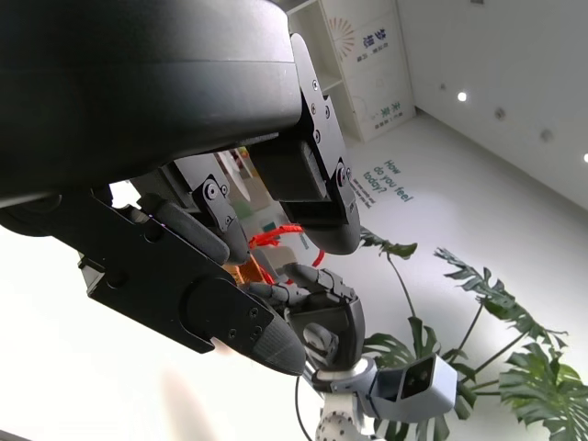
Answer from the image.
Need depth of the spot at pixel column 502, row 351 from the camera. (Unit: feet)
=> ~6.6 ft
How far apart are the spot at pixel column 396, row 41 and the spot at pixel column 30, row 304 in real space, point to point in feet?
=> ~13.5 ft
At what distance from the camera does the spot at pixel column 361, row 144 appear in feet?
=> ~14.1 ft
